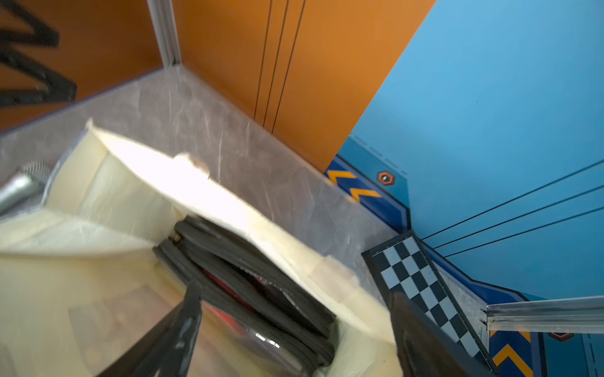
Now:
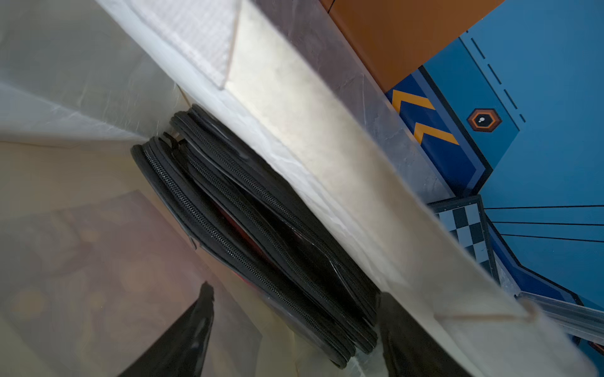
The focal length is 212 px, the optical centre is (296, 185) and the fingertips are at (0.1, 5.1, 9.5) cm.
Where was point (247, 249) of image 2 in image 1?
[226, 294]
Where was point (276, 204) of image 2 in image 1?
[242, 261]
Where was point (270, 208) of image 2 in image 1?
[239, 265]
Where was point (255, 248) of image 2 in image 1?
[232, 293]
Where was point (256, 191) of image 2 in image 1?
[229, 256]
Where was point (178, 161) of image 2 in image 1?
[181, 249]
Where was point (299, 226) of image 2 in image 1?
[259, 272]
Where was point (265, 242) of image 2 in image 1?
[238, 287]
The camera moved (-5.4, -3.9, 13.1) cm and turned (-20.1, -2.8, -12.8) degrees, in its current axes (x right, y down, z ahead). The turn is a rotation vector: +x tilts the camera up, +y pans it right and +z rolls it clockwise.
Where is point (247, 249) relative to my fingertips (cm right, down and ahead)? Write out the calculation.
Same point in image 1: (226, 294)
Lens distortion: small, but non-square pixels can throw off triangulation
Depth by eye ~ 18.7 cm
Right of the camera ~ -4.3 cm
Down from the camera ~ 5.3 cm
From the fingertips = (right, down, depth) - fingertips = (-4.3, 5.3, 18.7) - (0.1, 5.1, 9.5) = (-4.4, 0.2, 9.2) cm
Would closing now pinch that exact spot? no
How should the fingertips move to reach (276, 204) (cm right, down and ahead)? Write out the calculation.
Same point in image 1: (242, 261)
Lens distortion: small, but non-square pixels can throw off triangulation
Depth by eye ~ 18.7 cm
Right of the camera = (x - centre x) * depth / focal length = (276 - 296) * 18.7 / 212 = -1.8 cm
Down from the camera = (y - centre y) * depth / focal length = (204 - 185) * 18.7 / 212 = 1.7 cm
From the fingertips = (right, down, depth) - fingertips = (-1.8, 1.7, 18.7) - (0.1, 5.1, 9.5) = (-1.9, -3.4, 9.2) cm
Would closing now pinch that exact spot? no
